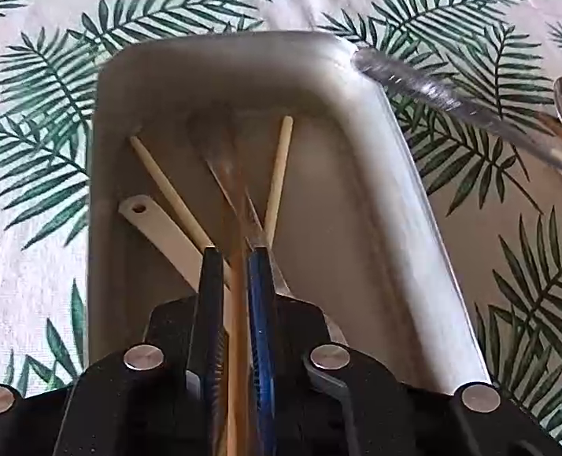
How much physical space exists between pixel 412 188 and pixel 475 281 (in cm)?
6.8

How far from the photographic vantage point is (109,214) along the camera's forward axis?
0.190 m

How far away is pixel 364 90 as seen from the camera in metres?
0.219

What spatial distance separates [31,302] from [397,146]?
0.171 m

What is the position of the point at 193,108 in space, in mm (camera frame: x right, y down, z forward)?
(-45, -60, 238)

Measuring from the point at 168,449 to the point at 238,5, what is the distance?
0.296 meters

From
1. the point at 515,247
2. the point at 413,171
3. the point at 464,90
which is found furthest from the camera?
the point at 464,90

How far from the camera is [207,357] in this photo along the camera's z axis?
8.9 cm

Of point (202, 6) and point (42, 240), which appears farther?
point (202, 6)

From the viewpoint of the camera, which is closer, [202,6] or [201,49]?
[201,49]

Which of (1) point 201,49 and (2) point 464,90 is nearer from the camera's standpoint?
(1) point 201,49

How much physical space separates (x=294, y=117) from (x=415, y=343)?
13.0 centimetres

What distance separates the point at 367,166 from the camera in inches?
9.17

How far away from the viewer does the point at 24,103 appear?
0.242m

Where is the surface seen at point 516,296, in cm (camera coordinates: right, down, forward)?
(11.7, 3.8, 22.0)

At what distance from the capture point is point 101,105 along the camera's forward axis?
188 millimetres

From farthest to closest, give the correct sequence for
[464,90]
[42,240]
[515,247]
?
[464,90] > [515,247] > [42,240]

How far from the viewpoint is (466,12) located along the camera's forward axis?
33.2cm

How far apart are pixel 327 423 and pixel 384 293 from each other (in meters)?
0.141

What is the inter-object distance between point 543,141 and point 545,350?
136 mm

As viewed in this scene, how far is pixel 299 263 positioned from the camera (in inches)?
8.46

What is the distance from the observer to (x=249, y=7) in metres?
0.302

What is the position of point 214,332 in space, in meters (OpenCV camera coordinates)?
(-0.013, 0.022, 0.096)
